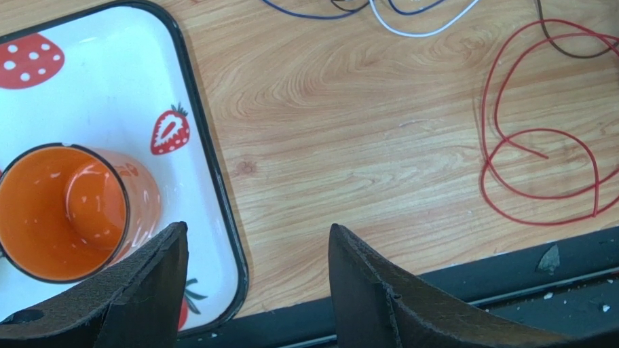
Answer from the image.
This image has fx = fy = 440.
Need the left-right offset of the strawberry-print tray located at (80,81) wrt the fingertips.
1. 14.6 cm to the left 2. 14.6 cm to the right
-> 1
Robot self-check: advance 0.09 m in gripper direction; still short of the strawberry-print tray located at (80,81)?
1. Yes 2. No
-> 1
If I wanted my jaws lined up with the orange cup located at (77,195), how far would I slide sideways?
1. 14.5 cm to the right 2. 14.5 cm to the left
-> 2
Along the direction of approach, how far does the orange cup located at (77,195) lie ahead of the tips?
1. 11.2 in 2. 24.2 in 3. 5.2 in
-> 3
